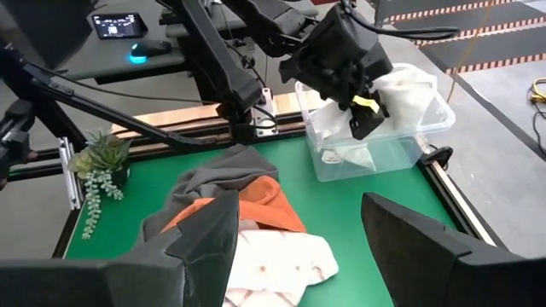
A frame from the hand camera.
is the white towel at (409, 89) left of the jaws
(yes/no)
No.
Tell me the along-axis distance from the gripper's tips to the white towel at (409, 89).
Around 0.38 meters to go.
